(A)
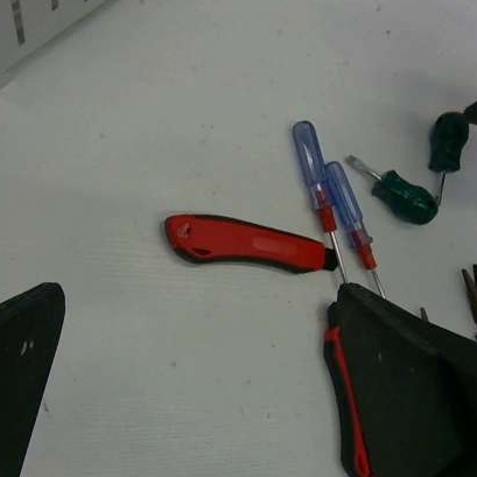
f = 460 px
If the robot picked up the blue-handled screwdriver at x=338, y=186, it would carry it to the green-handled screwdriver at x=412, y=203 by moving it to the right in the frame.
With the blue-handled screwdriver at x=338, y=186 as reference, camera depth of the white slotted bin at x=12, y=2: closer.
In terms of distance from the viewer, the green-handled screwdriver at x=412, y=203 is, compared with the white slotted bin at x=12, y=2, farther.
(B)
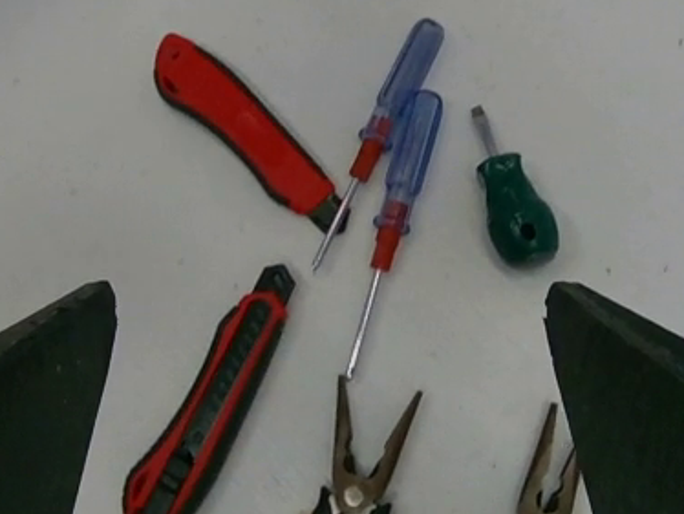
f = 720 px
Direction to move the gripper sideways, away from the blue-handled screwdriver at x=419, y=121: left.
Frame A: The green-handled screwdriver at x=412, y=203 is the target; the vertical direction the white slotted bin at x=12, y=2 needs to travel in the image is down.
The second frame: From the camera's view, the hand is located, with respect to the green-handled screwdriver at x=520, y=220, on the left.
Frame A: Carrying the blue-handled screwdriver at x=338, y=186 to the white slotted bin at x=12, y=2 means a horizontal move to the left in the frame.
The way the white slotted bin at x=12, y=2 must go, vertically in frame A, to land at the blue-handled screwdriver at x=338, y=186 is down.
